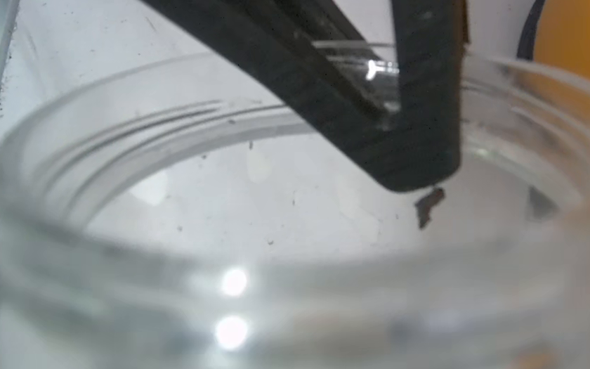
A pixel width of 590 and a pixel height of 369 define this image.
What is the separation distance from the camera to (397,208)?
0.203 m

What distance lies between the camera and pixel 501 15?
0.227m

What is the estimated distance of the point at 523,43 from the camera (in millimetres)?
220

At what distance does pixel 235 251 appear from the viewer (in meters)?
0.205

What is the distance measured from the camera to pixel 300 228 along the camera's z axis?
0.673ft

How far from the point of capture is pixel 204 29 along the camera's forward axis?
0.238 feet

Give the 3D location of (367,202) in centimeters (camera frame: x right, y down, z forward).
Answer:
(3.2, 0.7, 20.5)

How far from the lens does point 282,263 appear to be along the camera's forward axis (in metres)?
0.202

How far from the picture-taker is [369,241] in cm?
19.9

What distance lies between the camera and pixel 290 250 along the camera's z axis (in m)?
0.203
